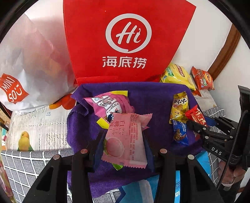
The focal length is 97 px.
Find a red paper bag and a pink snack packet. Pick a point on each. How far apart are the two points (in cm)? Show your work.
Red paper bag: pixel (125, 39), depth ≈ 14.0 cm
Pink snack packet: pixel (126, 137), depth ≈ 10.0 cm
Difference across the image ≈ 15.5 cm
Depth difference = 14.0 - 10.0 = 4.0 cm
Total distance = √(difference across the image² + depth difference²) = √(15.5² + 4.0²) = 16.0 cm
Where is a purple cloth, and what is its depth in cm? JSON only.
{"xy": [140, 93], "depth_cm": 24.7}
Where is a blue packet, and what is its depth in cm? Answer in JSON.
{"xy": [179, 132], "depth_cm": 19.2}
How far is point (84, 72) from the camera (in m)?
0.19
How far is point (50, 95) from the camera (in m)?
0.18
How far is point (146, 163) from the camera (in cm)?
8.4
